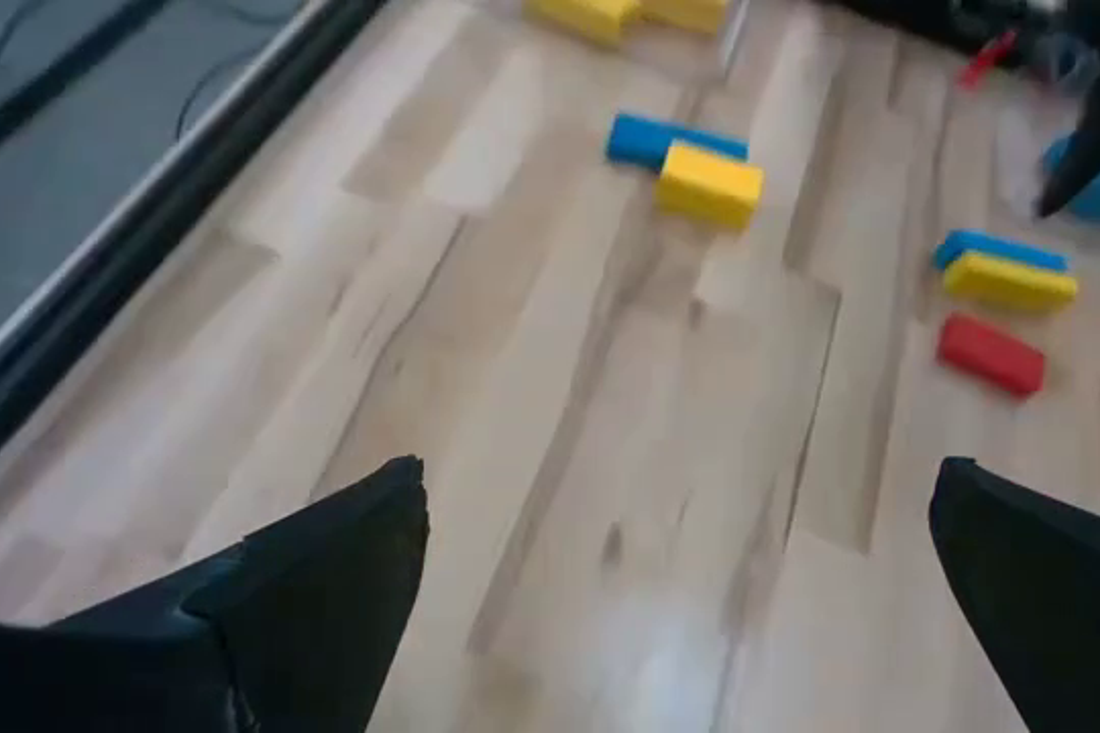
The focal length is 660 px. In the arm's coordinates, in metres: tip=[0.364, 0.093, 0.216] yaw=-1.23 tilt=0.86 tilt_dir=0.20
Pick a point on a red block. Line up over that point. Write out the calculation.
Red block: pixel (978, 349)
Going straight down, the gripper lands at: (574, 645)
Offset right in the picture ≈ 0.236 m
Offset up in the picture ≈ 0.167 m
Picture right, in the arm's axes = (cos(yaw), sin(yaw)) = (cos(-1.23), sin(-1.23)) = (0.334, -0.942)
Picture up, in the arm's axes = (-sin(yaw), cos(yaw)) = (0.942, 0.334)
Move = offset right × picture right + offset up × picture up = 0.236 × (0.334, -0.942) + 0.167 × (0.942, 0.334) = (0.236, -0.167) m
Goal = tip + move = (0.364, 0.093) + (0.236, -0.167) = (0.600, -0.074) m
Distance to move = √(0.236² + (-0.167)²) = 0.289 m
Lined up already (within 0.02 m)? 0.289 ≥ 0.02, so no
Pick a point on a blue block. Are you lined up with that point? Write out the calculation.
Blue block: pixel (644, 135)
Going straight down, the gripper lands at: (574, 645)
Offset right in the picture ≈ 0.033 m
Offset up in the picture ≈ 0.301 m
Picture right, in the arm's axes = (cos(yaw), sin(yaw)) = (cos(-1.23), sin(-1.23)) = (0.334, -0.942)
Picture up, in the arm's axes = (-sin(yaw), cos(yaw)) = (0.942, 0.334)
Move = offset right × picture right + offset up × picture up = 0.033 × (0.334, -0.942) + 0.301 × (0.942, 0.334) = (0.295, 0.069) m
Goal = tip + move = (0.364, 0.093) + (0.295, 0.069) = (0.659, 0.162) m
Distance to move = √(0.295² + 0.069²) = 0.303 m
Lined up (within 0.02 m)? 0.303 ≥ 0.02, so no
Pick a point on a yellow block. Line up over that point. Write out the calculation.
Yellow block: pixel (707, 186)
Going straight down, the gripper lands at: (574, 645)
Offset right in the picture ≈ 0.068 m
Offset up in the picture ≈ 0.252 m
Picture right, in the arm's axes = (cos(yaw), sin(yaw)) = (cos(-1.23), sin(-1.23)) = (0.334, -0.942)
Picture up, in the arm's axes = (-sin(yaw), cos(yaw)) = (0.942, 0.334)
Move = offset right × picture right + offset up × picture up = 0.068 × (0.334, -0.942) + 0.252 × (0.942, 0.334) = (0.260, 0.020) m
Goal = tip + move = (0.364, 0.093) + (0.260, 0.020) = (0.624, 0.113) m
Distance to move = √(0.260² + 0.020²) = 0.261 m
Lined up already (within 0.02 m)? 0.261 ≥ 0.02, so no
